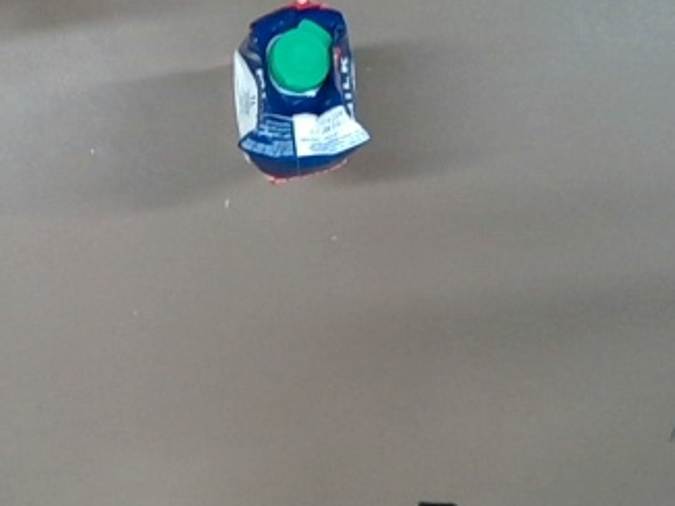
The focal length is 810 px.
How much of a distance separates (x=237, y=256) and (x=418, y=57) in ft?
0.658

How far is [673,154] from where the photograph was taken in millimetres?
639

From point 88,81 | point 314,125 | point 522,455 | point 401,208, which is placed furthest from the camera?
point 522,455

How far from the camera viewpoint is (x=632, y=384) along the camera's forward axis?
0.666m

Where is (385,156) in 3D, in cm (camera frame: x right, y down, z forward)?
(3.4, -7.3, 61.6)

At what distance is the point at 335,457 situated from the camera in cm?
65.1

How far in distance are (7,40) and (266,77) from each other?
0.277 meters

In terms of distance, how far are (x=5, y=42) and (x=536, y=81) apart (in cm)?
39.7

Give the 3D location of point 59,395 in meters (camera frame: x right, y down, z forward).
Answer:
(-0.222, 0.114, 0.619)

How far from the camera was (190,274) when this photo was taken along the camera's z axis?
0.614 metres

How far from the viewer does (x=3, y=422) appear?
2.026ft

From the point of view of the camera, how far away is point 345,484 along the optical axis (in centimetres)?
65.5

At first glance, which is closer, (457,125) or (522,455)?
(457,125)

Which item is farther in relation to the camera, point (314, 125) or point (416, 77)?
point (416, 77)

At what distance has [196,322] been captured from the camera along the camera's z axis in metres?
0.621

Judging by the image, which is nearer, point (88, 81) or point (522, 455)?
point (88, 81)

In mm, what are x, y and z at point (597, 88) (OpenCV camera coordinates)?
(190, -122, 624)

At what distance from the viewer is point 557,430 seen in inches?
26.21

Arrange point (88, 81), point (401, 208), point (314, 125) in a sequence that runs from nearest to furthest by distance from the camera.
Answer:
point (314, 125)
point (88, 81)
point (401, 208)

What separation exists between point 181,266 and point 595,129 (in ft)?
1.073

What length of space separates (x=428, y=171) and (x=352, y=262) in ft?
0.295

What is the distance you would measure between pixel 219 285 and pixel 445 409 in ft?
0.671

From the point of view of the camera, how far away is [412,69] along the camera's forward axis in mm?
608
